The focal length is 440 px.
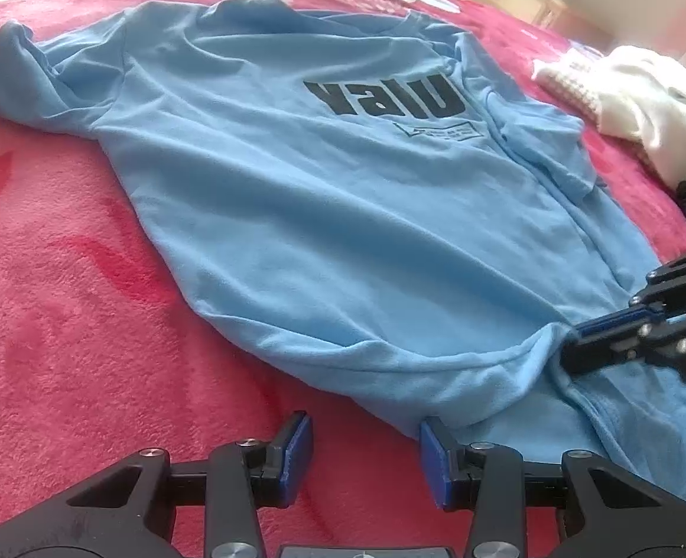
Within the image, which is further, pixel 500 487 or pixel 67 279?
pixel 67 279

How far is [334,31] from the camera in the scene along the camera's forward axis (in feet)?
1.159

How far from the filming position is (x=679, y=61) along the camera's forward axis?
97.5 cm

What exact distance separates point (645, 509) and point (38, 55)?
14.09 inches

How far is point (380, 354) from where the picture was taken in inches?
5.96

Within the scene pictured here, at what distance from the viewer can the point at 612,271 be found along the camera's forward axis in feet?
0.884

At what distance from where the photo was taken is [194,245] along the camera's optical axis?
18.2cm

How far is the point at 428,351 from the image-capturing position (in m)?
0.179

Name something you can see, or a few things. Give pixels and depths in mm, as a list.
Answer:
- light blue T-shirt [317, 181]: 204 mm
- red fleece blanket [39, 286]: 155 mm

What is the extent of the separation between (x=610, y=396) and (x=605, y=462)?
0.448 feet

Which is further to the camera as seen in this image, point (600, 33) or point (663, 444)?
point (600, 33)

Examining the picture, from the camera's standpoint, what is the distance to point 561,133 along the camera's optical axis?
34.5cm

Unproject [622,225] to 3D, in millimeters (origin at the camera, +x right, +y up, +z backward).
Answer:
(224, 49, -305)

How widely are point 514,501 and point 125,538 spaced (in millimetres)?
72

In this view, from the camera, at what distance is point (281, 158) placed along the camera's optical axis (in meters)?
0.225

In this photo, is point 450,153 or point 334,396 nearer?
point 334,396

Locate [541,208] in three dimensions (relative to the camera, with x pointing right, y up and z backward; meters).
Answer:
(0.132, 0.050, -0.275)

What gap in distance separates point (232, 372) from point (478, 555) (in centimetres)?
12.4
